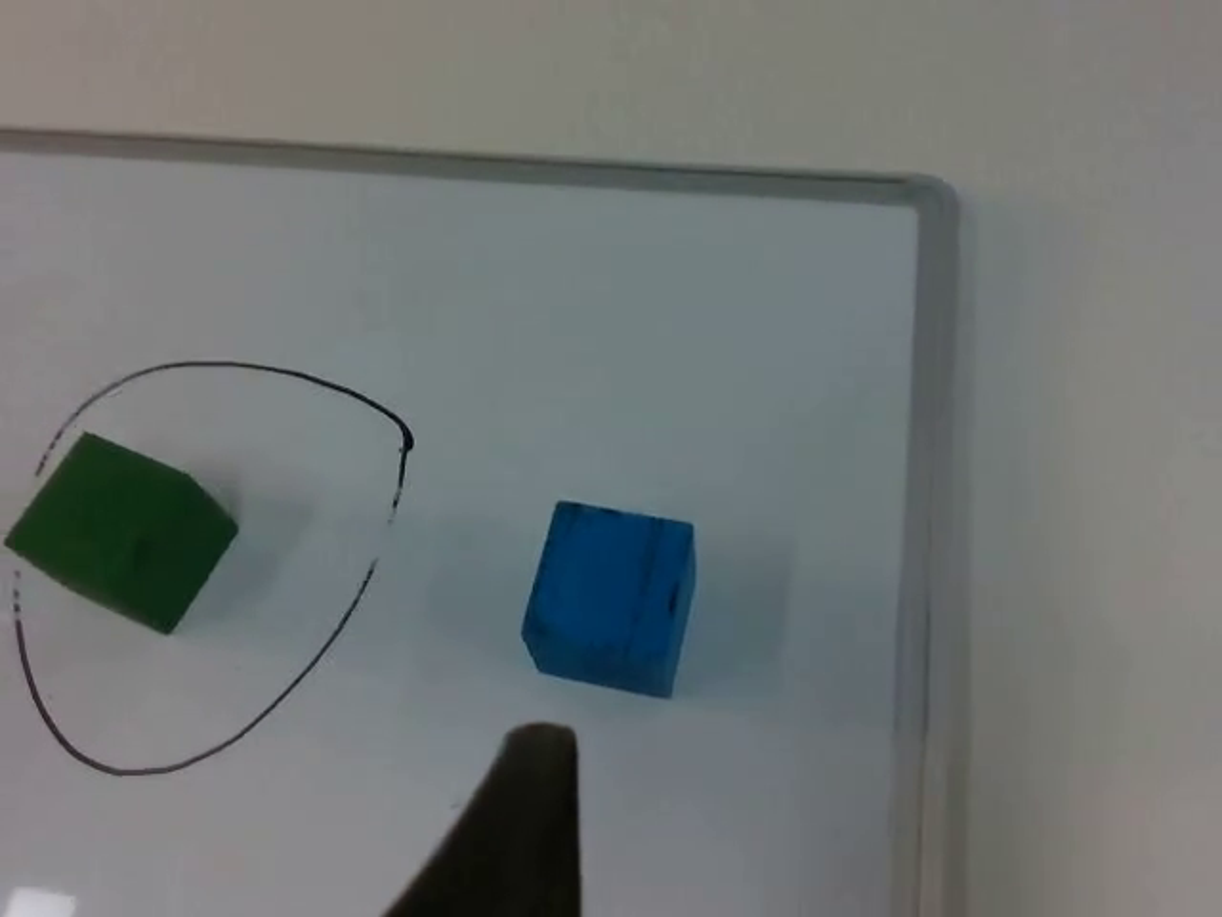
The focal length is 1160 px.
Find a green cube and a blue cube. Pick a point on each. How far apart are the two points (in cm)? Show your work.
Green cube: at (121, 530), depth ≈ 40.7 cm
Blue cube: at (611, 598), depth ≈ 37.8 cm
Offset across the image ≈ 17.1 cm
Depth offset = 40.7 − 37.8 = 2.9 cm
Straight-line distance = √(offset across the image² + depth offset²) = √(17.1² + 2.9²) = 17.3 cm
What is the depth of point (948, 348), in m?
0.46
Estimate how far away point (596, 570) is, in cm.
38.3
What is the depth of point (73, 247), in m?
0.53
